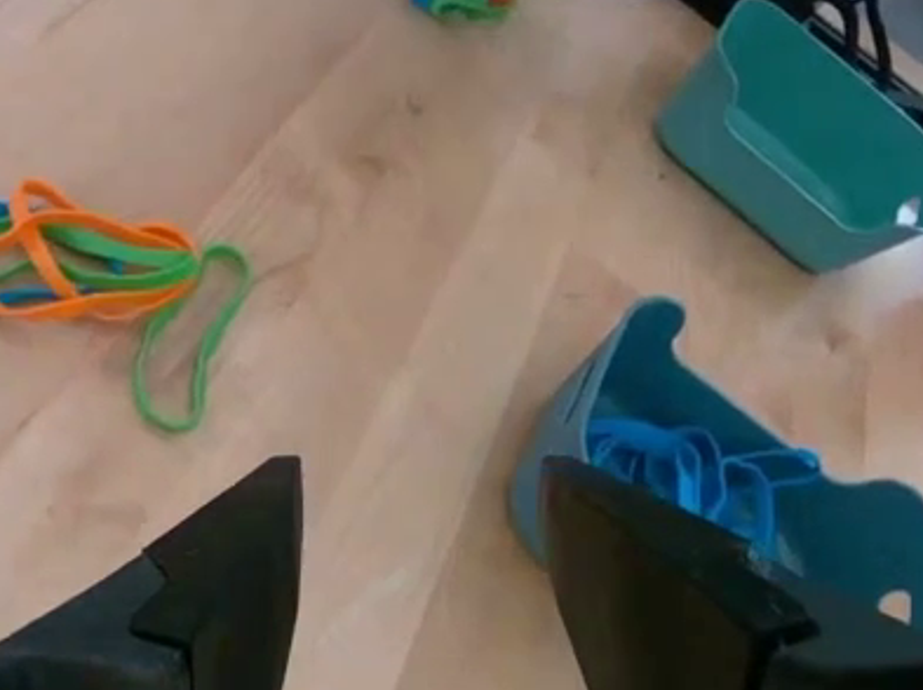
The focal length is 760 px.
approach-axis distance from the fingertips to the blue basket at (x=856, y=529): 168 millimetres
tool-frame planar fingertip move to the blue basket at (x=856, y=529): right 191 millimetres and down 108 millimetres
